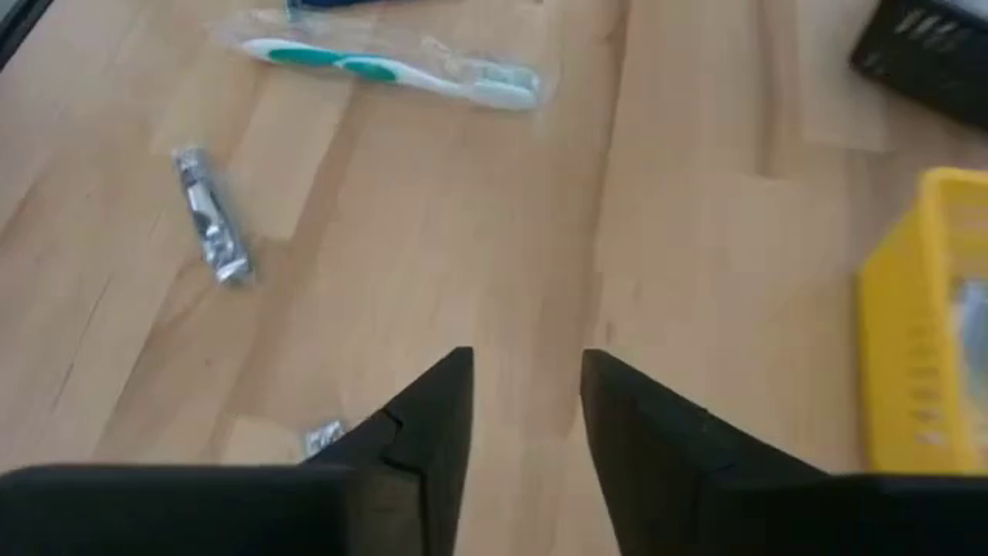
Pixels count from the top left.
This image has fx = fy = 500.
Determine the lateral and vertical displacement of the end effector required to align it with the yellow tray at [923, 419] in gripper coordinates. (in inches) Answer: 5.1 to the right, 1.7 down
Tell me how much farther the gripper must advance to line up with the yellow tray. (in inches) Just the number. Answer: 1.5
